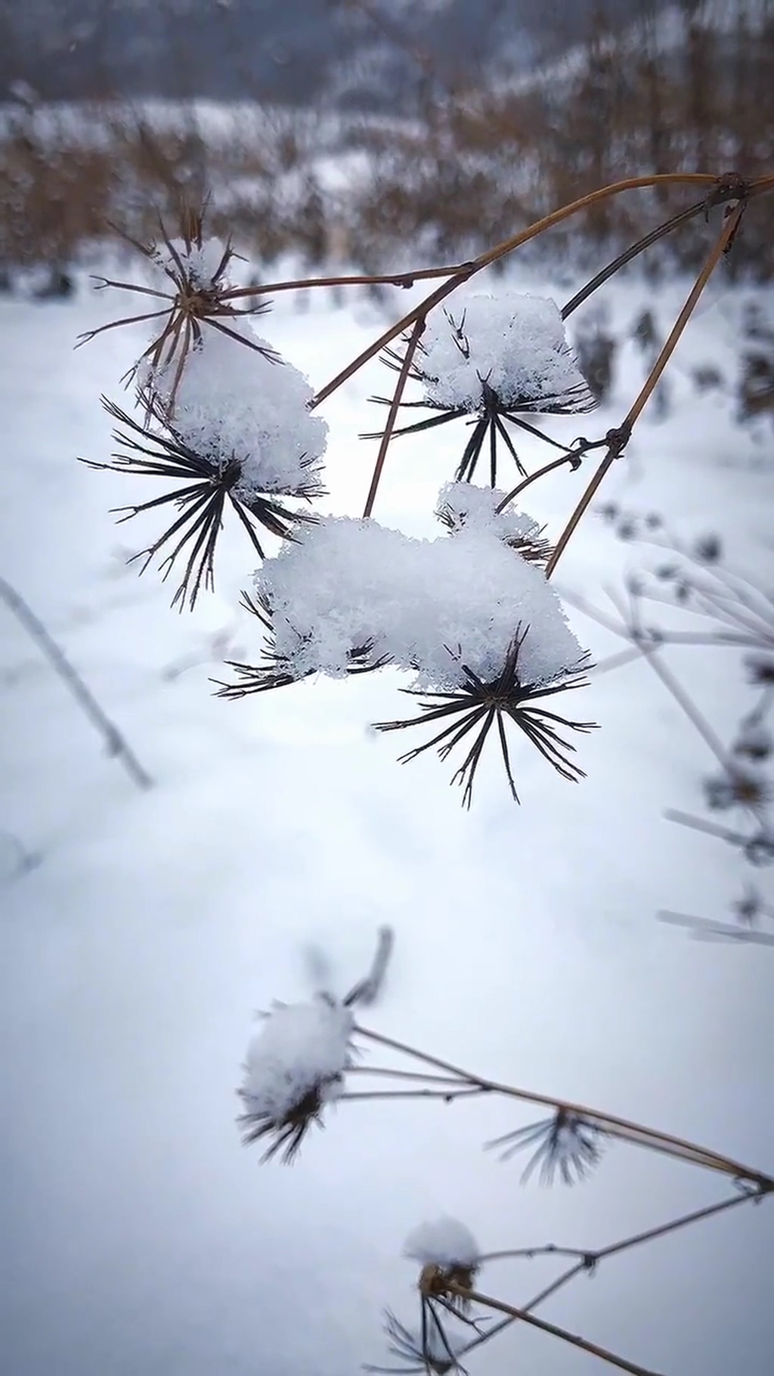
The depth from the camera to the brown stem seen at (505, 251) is 12.4 centimetres.
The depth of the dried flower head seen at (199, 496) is 12.6 centimetres.
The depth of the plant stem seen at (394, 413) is 13.6 centimetres.
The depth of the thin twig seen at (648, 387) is 12.6 centimetres.
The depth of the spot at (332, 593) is 12.1 centimetres.
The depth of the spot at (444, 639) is 12.1 centimetres.
